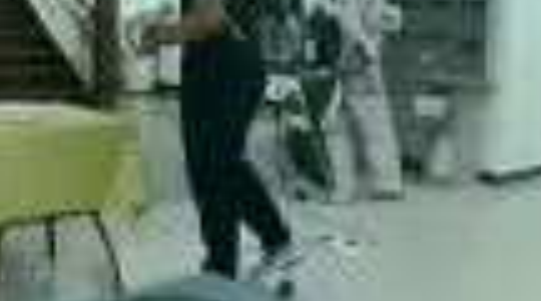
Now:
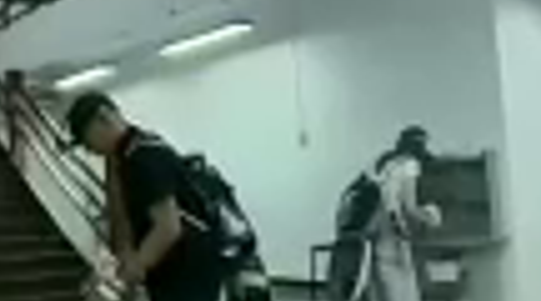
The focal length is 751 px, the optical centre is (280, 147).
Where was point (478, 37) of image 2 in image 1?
out of view
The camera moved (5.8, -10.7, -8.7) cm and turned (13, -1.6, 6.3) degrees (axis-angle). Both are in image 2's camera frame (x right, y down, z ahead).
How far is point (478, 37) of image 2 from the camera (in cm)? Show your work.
Match in image 1: out of view, so can't triangulate
Estimated depth ~ 502.2 cm
